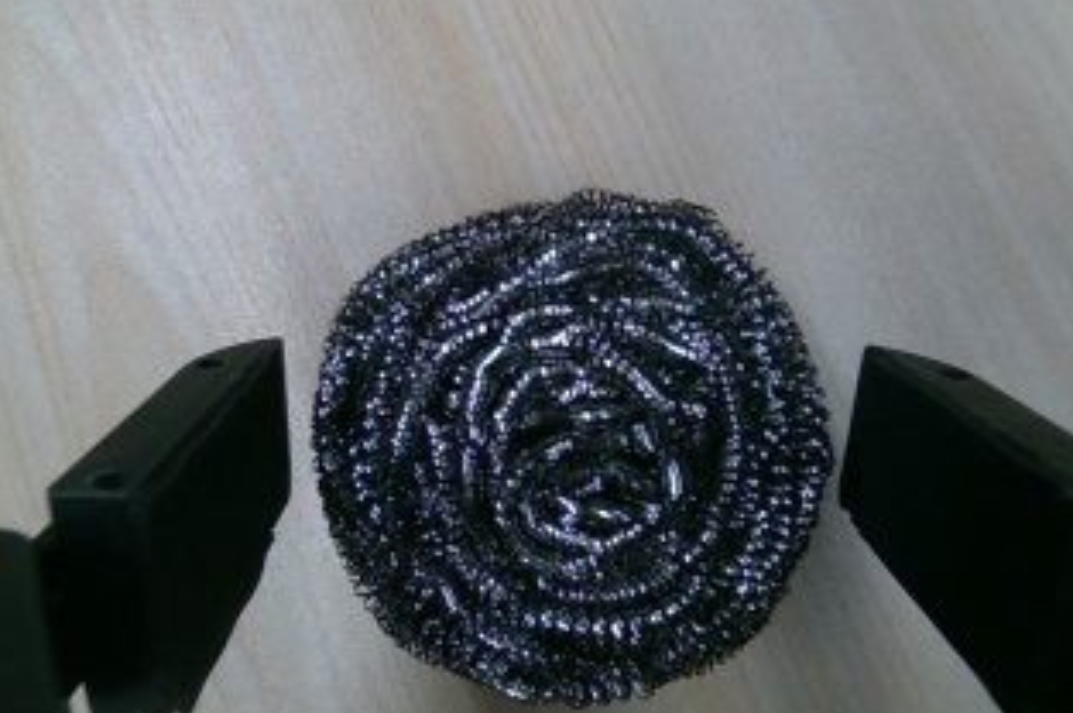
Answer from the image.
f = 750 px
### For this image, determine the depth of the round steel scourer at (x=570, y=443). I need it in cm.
Around 7.6 centimeters.

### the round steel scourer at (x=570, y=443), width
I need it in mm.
Around 56 millimeters.

